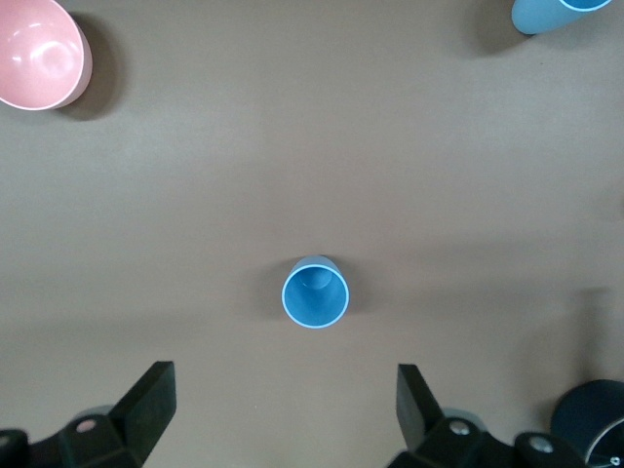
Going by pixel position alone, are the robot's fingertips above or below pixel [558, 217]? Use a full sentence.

In the camera image, the robot's fingertips are below pixel [558, 217].

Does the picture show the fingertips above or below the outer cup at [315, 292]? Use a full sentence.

In the picture, the fingertips are below the outer cup at [315, 292].

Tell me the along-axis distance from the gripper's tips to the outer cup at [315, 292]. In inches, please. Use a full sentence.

Along where the gripper points, the separation between its tips and the outer cup at [315, 292] is 14.6 in.

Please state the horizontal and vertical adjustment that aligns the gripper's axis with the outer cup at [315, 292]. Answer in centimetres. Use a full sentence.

The sideways and vertical offset from the gripper's axis to the outer cup at [315, 292] is 1.6 cm right and 6.4 cm down.

